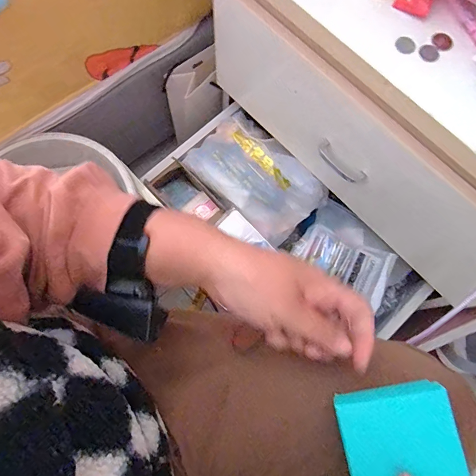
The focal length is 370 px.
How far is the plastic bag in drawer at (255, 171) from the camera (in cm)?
59.4
